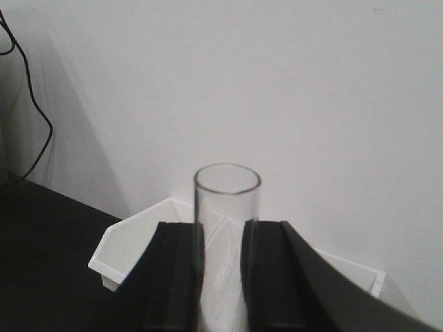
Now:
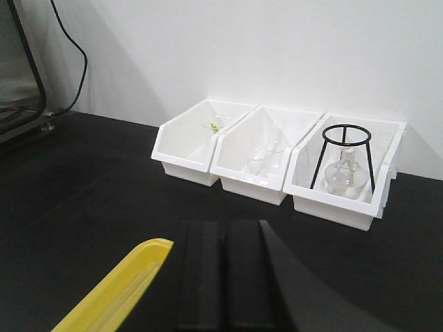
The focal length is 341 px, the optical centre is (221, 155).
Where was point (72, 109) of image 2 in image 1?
[26, 178]
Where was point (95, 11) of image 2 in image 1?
[70, 87]
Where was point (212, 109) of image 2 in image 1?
[174, 211]
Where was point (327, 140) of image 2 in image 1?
hidden
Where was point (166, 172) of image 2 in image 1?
[103, 284]
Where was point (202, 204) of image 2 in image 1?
out of view
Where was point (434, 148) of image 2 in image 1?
[415, 307]
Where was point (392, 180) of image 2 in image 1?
out of view
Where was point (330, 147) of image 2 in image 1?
hidden
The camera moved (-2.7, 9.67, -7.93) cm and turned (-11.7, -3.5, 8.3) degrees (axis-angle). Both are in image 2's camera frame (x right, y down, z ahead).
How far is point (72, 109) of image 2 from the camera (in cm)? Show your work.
Same point in image 1: (26, 178)
Lens distortion: small
With the camera's turn undone = (26, 178) rotated by (11.7, 3.5, -8.3) degrees = (53, 134)
Disparity in y = 134 − 109 = 25 px
Pixels from centre = 134 − 155 = -21 px
Depth = (focal length × move down − pixels from centre × move ahead) / disparity = (341 × 9.67 − (-21) × (-7.93)) / 25 = (3297.47 − 166.53) / 25 = 3130.94 / 25 = 125.2 cm
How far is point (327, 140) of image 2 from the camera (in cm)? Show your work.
Same point in image 1: hidden, so can't triangulate
Estimated depth ≈ 59.9 cm
